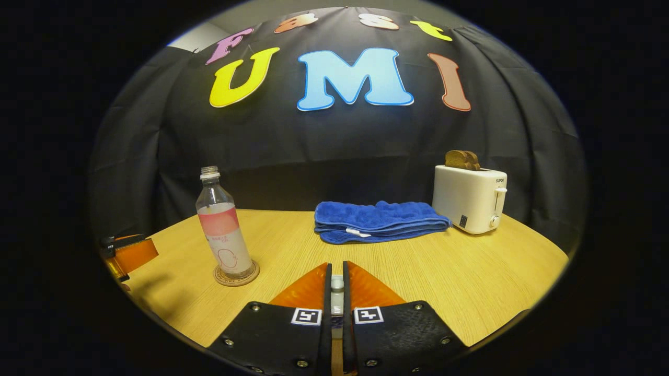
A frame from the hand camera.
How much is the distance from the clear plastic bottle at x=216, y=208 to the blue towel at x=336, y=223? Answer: 10.6 inches.
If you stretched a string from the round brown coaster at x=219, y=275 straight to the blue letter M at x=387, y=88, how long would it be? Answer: 28.7 inches.
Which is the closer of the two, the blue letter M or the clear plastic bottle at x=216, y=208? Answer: The clear plastic bottle.
